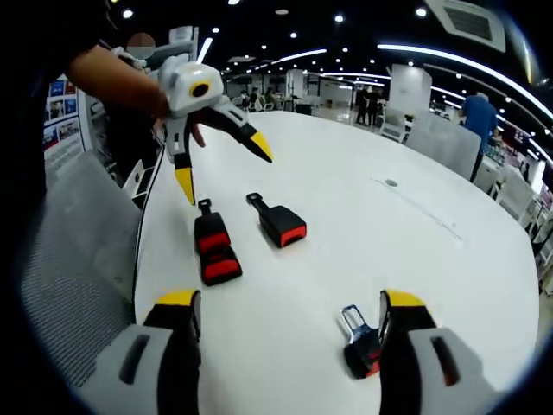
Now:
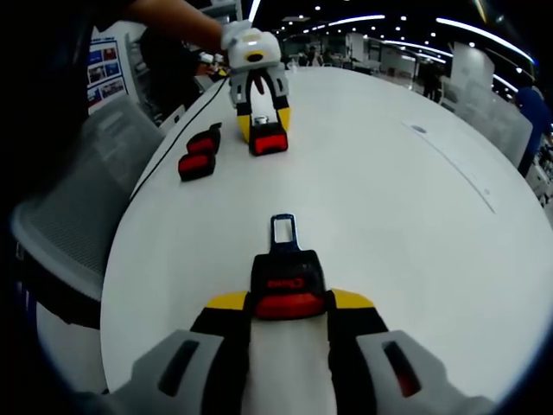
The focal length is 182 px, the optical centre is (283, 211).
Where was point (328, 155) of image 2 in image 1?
[340, 236]
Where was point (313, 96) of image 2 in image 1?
[287, 158]
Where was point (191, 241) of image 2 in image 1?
[265, 353]
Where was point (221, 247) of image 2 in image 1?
[301, 349]
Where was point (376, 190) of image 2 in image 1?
[387, 262]
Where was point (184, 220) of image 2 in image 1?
[242, 334]
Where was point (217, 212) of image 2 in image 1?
[275, 319]
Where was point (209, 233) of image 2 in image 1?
[281, 341]
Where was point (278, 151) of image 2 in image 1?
[297, 240]
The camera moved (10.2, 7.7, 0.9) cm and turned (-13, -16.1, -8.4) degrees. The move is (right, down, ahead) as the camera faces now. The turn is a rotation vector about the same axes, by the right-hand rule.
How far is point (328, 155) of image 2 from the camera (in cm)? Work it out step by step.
Match in image 1: (340, 236)
Lens distortion: small
Without the rotation = (340, 236) rotated by (13, 16.1, 8.4) degrees = (400, 208)
Disparity in x = 400 - 328 = 72 px
Pixels from centre = 400 - 283 = 117 px
Depth = (focal length · move right - pixels from centre · move ahead) / disparity = (182 · 10.2 - 117 · 0.9) / 72 = (1856.4 - 105.3) / 72 = 1751.1 / 72 = 24.3 cm
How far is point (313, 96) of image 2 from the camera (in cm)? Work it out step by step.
Match in image 1: (287, 158)
Lens distortion: too large to triangulate
Depth ≈ 46.9 cm
